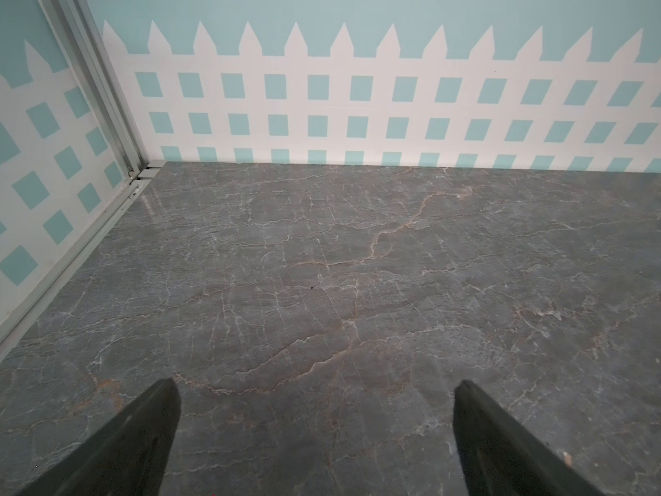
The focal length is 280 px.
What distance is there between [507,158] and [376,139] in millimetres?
214

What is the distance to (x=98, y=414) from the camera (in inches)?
6.90

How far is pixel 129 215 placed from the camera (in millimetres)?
311

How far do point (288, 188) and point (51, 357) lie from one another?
0.273 metres

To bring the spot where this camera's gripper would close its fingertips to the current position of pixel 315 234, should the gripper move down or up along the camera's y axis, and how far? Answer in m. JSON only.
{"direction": "up", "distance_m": 0.063}

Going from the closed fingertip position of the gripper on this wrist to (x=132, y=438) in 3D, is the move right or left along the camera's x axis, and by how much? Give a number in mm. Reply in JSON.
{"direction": "left", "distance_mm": 46}

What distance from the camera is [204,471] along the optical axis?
0.527 ft

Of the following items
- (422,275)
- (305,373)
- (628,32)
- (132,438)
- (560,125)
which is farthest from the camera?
(560,125)

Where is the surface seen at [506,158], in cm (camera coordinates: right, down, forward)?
(28.0, -13.4, 45.9)

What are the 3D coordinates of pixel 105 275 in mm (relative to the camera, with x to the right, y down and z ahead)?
(-216, 24, 252)

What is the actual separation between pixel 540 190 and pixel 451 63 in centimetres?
19.8

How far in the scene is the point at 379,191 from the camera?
1.208 feet

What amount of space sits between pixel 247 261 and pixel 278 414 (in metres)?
0.137

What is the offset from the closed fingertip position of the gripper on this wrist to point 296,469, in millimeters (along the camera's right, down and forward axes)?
(-13, 72, 69)

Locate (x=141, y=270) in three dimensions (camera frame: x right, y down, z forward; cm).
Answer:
(-18.5, 2.0, 25.8)

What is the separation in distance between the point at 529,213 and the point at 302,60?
1.109 ft

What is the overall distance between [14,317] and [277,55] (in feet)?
1.310

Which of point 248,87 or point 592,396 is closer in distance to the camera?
point 592,396

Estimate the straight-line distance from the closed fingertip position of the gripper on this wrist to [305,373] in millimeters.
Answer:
113

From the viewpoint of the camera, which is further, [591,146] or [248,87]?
[591,146]

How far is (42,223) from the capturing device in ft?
0.974

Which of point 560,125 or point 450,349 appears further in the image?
point 560,125

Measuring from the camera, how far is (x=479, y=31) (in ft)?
1.149

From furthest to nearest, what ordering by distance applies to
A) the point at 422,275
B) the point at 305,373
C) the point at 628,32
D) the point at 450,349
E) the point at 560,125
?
the point at 560,125 → the point at 628,32 → the point at 422,275 → the point at 450,349 → the point at 305,373

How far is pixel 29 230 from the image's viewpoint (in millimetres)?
283

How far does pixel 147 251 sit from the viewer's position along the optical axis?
27.4 centimetres

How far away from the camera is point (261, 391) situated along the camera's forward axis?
0.192 meters
